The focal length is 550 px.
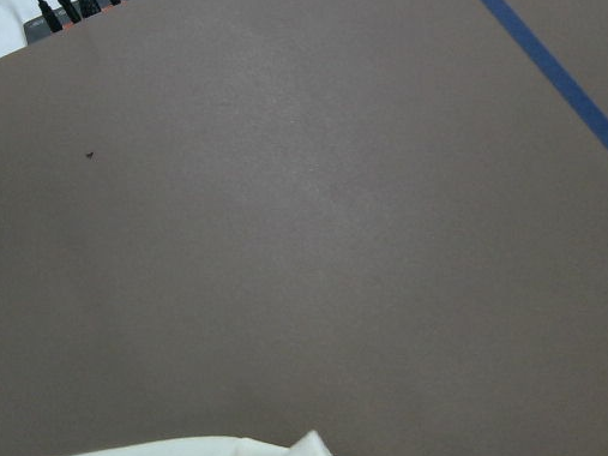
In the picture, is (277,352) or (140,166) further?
(140,166)

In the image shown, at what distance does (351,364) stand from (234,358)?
0.156 ft

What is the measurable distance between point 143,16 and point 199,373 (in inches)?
7.52

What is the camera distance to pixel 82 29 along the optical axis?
0.954 feet

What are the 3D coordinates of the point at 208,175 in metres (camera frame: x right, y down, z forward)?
(-0.045, -0.024, 0.257)

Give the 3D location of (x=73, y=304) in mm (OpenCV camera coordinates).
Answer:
(-100, 33, 237)

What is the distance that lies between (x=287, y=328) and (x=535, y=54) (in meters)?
0.181

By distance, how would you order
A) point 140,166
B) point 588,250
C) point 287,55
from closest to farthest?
point 588,250 < point 140,166 < point 287,55

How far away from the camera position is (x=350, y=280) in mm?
237

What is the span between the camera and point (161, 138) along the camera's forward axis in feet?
0.870

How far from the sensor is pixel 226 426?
0.217m

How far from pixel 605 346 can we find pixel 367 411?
0.097 meters

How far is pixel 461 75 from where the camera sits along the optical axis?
273 millimetres

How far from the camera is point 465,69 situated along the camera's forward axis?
27.4 centimetres

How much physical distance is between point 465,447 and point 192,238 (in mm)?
139

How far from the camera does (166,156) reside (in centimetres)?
26.2

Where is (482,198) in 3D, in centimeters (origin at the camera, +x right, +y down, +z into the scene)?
(7.9, -1.3, 24.8)

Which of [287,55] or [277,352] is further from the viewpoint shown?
[287,55]

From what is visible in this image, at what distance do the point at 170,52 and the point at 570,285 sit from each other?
0.716 feet

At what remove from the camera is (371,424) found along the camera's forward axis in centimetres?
21.6

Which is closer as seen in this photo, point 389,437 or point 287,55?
point 389,437

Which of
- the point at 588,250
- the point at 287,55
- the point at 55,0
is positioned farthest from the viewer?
the point at 55,0

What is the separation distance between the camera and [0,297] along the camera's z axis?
0.239m
